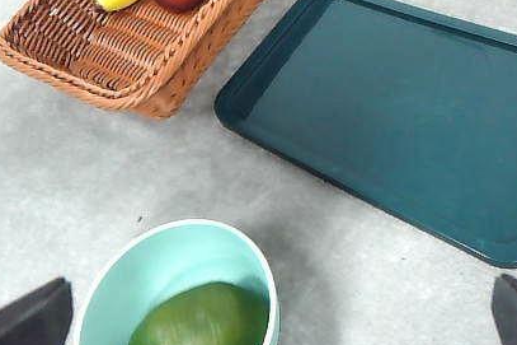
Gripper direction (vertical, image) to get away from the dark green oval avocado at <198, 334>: up.
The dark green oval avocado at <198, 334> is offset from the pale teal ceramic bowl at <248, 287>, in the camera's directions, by 2cm to the left, 2cm down and 4cm back.
